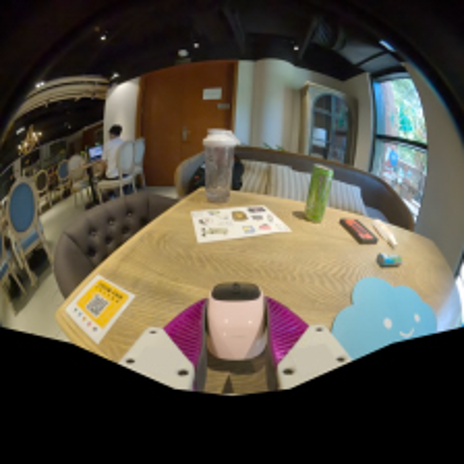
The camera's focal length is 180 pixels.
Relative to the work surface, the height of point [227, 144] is 7.0 in.
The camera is 8.0 in above the work surface.
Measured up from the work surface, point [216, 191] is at 1.5 in.
